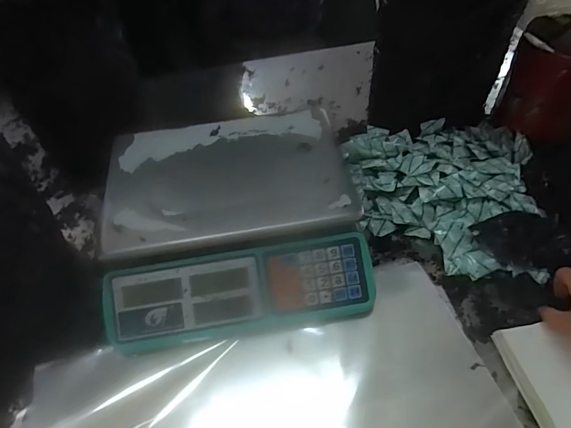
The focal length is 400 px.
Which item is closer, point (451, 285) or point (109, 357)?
point (109, 357)

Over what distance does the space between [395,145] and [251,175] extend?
0.26 m

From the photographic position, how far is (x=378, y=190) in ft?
2.05

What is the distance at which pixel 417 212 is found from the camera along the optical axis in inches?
23.38

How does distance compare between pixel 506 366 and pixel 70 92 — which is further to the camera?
pixel 70 92

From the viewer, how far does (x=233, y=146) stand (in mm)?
589

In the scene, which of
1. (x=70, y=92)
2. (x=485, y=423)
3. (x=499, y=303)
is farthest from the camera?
(x=70, y=92)

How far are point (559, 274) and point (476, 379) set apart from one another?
158mm

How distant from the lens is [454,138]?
647mm

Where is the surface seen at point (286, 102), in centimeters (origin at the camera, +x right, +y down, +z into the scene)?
(0.3, -22.9, 83.2)

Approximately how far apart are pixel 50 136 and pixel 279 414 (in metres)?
0.58

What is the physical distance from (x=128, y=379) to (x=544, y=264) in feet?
1.83

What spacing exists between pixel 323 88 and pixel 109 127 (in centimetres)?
43.6

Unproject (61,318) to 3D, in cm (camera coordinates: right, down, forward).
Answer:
(-29.8, 13.9, 53.6)

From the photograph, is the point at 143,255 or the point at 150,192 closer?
the point at 143,255

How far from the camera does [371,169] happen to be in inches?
25.35

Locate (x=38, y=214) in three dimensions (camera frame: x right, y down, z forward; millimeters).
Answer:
(-286, 1, 468)

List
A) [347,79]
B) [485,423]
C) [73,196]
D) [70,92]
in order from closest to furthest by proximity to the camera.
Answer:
[485,423], [70,92], [73,196], [347,79]

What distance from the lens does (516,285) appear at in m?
0.54

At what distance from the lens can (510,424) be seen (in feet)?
1.39

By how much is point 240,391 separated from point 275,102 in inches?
22.29

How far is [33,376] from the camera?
0.48 metres

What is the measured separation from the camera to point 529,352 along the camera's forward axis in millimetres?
454
